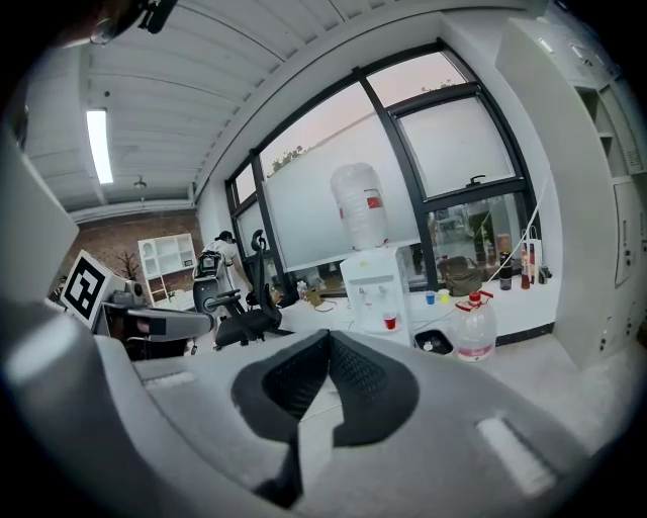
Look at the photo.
Relative to the camera, the small red cup at [391, 321] sits at a depth of 71 centimetres.
Checking the yellow cup at [444, 295] against the spot at pixel [295, 308], the one with less depth is the yellow cup at [444, 295].
Of the pair the spot at pixel [425, 184] and the spot at pixel [274, 271], the one farther out is the spot at pixel [274, 271].
The estimated depth of the spot at pixel [433, 311] from the camera is 87 centimetres.
Comparing the spot at pixel [270, 117] with the spot at pixel [233, 324], the object at greater depth is the spot at pixel [270, 117].
The camera is separated from the spot at pixel [275, 291] by 200 centimetres.
